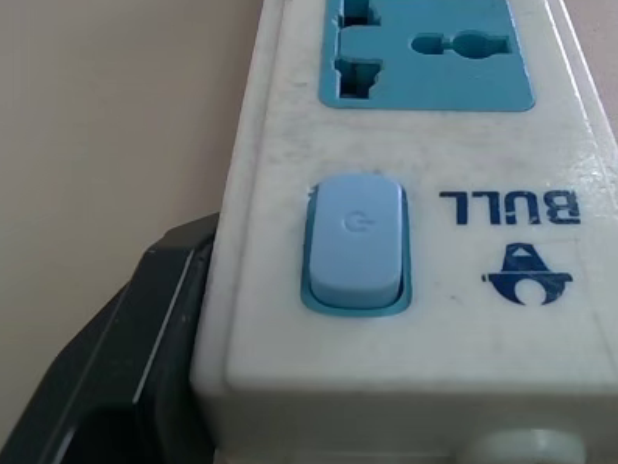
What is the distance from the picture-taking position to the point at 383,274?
0.07 metres

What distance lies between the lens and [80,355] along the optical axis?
67 mm

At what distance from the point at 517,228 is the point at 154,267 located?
0.05m

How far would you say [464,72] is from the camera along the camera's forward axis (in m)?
0.10

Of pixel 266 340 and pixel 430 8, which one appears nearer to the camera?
pixel 266 340

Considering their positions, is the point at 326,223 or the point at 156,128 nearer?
the point at 326,223

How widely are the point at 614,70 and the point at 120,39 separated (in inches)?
5.06

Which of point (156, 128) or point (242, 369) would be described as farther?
point (156, 128)

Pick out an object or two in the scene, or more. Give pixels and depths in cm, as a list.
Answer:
- pale blue rocker switch (357, 242): 7.3 cm
- power strip (438, 151): 8.5 cm

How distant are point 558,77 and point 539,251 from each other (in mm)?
36

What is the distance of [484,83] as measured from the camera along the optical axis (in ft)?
0.31

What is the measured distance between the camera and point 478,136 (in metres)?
0.09

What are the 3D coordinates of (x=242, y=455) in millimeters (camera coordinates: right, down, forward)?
(-8, 28, 81)

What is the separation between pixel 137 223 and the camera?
0.404ft

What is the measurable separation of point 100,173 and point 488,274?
0.291 ft

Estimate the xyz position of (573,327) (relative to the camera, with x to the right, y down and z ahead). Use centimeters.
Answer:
(3.0, 1.1, 6.9)

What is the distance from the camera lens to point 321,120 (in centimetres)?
9.1

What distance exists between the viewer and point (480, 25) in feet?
0.34
